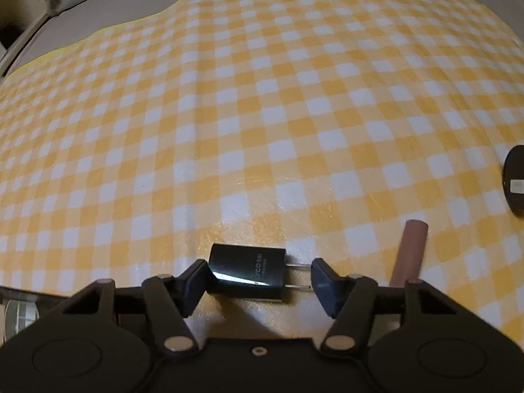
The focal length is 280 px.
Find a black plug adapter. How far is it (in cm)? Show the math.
Location: (246, 272)
Endpoints: (258, 299), (262, 247)
Apparent size = sqrt((262 - 258)^2 + (299 - 247)^2) = 52 px
Actual size ≈ 2.7 cm
Distance from the camera = focal length * actual size / apparent size = 280 * 2.7 / 52 = 14.5 cm
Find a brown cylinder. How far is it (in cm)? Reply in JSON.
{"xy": [410, 254], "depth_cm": 14.5}
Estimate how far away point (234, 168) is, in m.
0.205
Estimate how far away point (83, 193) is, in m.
0.220
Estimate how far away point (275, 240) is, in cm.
17.5
